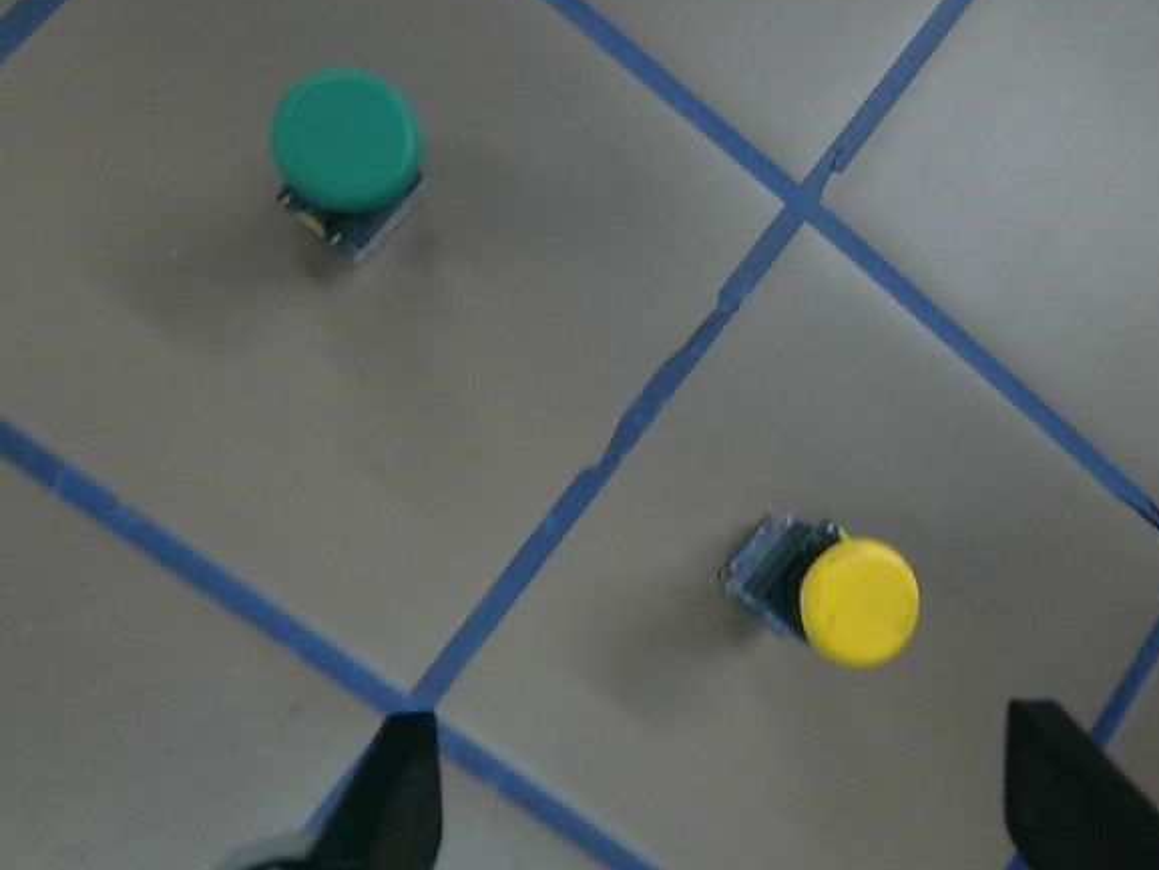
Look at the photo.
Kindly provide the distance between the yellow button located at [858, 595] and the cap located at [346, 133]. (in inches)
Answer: 7.6 in
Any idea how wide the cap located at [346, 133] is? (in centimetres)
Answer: 3.7 cm
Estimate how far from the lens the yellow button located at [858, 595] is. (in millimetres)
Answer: 276 mm
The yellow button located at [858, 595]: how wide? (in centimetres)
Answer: 3.7 cm
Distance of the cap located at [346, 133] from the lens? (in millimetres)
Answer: 244 mm
